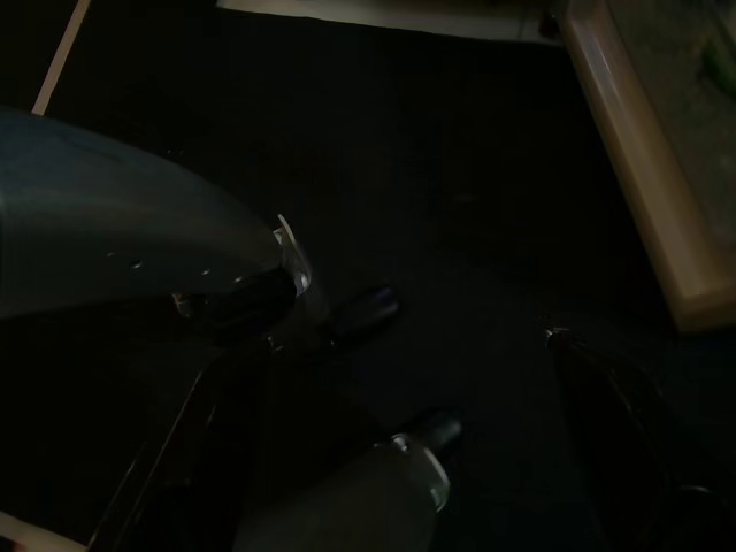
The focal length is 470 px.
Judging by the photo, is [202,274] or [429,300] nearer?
[202,274]

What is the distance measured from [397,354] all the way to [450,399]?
0.289 feet

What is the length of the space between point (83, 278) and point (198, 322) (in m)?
0.152

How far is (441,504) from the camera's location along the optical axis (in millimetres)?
286

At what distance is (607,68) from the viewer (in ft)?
1.798

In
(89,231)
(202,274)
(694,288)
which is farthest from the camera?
(694,288)

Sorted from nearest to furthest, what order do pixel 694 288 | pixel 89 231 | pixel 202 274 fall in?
1. pixel 89 231
2. pixel 202 274
3. pixel 694 288

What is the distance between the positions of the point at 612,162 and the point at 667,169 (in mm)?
62

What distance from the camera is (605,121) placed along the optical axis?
0.549 metres

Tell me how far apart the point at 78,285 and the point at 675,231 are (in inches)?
21.72

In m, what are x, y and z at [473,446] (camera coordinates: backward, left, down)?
(-0.585, -0.136, 0.224)

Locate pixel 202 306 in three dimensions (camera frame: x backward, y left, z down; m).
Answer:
(-0.323, 0.112, 0.026)

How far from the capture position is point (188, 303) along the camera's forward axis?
12.68 inches

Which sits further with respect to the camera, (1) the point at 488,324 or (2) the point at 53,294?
(1) the point at 488,324

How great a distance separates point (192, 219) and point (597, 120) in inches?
20.63

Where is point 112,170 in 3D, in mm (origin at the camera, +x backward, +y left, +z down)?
(-184, 100, -39)

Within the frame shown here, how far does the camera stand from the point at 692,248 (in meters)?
0.491

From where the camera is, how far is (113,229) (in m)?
0.183

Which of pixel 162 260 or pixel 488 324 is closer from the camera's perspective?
pixel 162 260

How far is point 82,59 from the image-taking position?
31.60 inches

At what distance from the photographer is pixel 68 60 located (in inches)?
31.64

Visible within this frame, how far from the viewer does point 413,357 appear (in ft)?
2.021

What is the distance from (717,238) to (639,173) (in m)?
0.103
